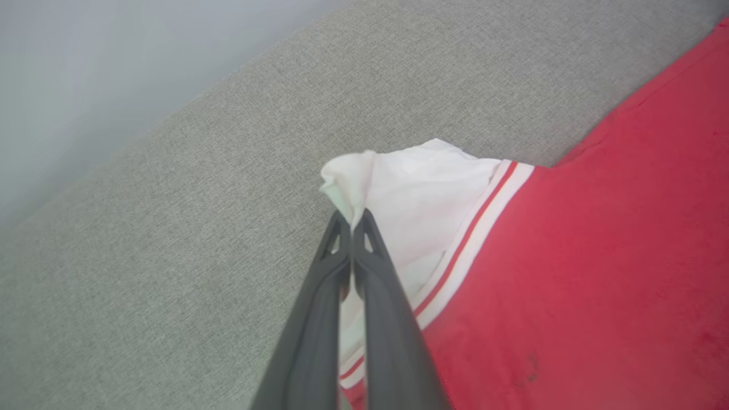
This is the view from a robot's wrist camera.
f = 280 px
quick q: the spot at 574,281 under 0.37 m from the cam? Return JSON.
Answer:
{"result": true}
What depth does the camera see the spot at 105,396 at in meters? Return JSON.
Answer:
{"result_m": 0.166}
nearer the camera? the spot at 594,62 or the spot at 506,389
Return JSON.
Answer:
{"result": "spot at 506,389"}
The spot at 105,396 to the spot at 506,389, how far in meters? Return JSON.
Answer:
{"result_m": 0.249}
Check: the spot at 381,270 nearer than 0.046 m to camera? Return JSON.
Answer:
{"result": false}
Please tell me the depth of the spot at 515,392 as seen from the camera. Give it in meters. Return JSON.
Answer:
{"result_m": 0.153}
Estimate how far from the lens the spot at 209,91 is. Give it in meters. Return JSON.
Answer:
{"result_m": 0.240}
